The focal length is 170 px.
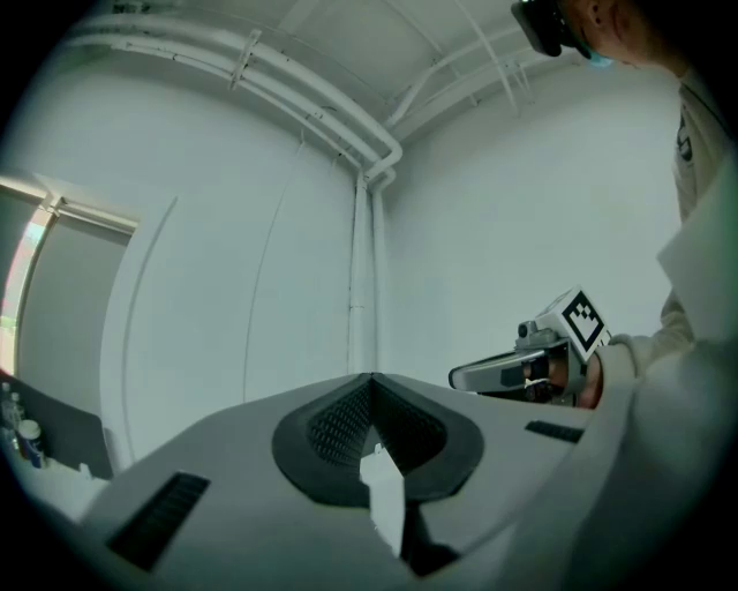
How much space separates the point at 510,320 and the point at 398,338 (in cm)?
70.4

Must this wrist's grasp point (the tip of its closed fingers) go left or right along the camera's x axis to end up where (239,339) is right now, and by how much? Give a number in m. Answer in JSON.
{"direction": "left", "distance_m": 0.527}

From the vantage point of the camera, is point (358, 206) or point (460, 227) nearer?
point (460, 227)

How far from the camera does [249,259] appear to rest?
26.93 inches

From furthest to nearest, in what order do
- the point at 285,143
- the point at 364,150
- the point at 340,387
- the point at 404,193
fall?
1. the point at 404,193
2. the point at 364,150
3. the point at 285,143
4. the point at 340,387

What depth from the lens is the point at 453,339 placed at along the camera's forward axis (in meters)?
0.954

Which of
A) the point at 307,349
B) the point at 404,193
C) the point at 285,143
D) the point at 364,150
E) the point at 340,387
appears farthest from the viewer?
the point at 404,193

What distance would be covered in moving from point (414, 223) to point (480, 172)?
0.679 meters

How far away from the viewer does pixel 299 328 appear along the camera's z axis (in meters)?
0.788

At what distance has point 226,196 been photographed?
24.97 inches

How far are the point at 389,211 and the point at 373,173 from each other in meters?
0.392

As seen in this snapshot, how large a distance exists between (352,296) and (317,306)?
0.712 feet

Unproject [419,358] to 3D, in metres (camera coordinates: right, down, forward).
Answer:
(0.317, 0.418, 1.051)

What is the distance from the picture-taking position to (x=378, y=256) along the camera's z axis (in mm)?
1232

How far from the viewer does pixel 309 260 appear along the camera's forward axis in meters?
0.913

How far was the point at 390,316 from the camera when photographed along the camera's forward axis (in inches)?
44.05

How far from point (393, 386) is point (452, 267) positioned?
3.740ft

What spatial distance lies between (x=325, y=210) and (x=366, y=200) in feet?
1.523

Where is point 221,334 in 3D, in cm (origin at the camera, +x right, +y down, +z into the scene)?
(-56.9, 15.9, 54.5)

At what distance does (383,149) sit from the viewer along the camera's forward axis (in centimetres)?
125.3

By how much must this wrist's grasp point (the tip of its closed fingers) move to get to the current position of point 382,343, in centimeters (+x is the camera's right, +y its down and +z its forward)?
(6.9, 25.0, 91.0)

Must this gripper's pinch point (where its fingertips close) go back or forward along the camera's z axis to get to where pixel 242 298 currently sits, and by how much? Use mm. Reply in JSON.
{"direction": "forward", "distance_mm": 523}

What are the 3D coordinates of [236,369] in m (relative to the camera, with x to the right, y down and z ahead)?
(-0.518, 0.301, 0.552)

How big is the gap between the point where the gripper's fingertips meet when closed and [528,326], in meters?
0.205

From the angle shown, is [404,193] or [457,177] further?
[404,193]

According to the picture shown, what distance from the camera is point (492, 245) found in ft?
3.043
